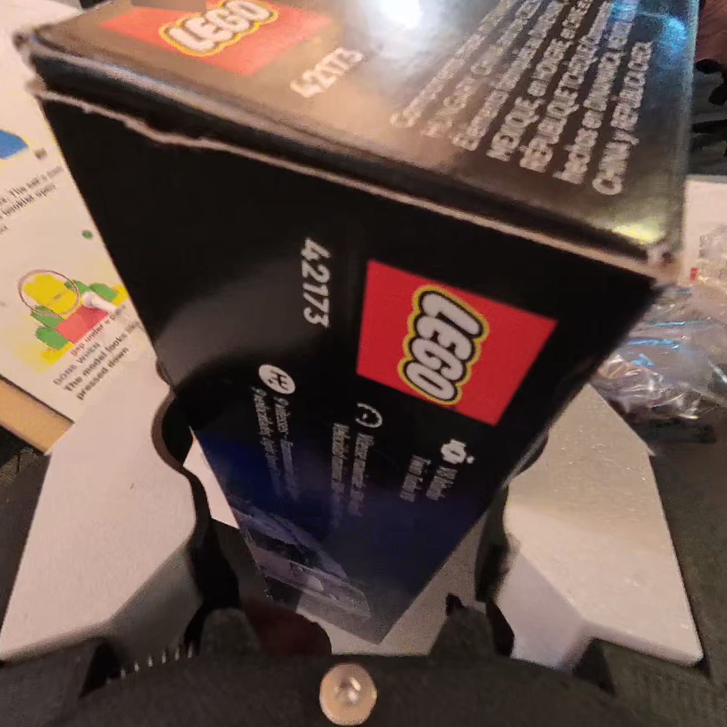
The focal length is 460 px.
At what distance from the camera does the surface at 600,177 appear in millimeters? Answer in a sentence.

In this image, the depth of the surface at 600,177 is roughly 44 millimeters.

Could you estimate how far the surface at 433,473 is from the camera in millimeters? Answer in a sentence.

Looking through the camera, the surface at 433,473 is about 77 millimeters away.

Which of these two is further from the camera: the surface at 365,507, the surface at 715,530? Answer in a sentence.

Between the surface at 715,530 and the surface at 365,507, the one that lies farther from the camera is the surface at 365,507.

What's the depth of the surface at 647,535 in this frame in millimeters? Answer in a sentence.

The surface at 647,535 is at a depth of 71 millimeters.

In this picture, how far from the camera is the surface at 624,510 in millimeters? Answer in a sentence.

Seen from the camera, the surface at 624,510 lies at a depth of 75 millimeters.

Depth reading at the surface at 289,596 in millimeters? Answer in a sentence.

The camera is separated from the surface at 289,596 by 190 millimeters.

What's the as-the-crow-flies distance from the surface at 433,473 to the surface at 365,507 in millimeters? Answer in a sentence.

Taking depth into account, the surface at 433,473 and the surface at 365,507 are 26 millimeters apart.

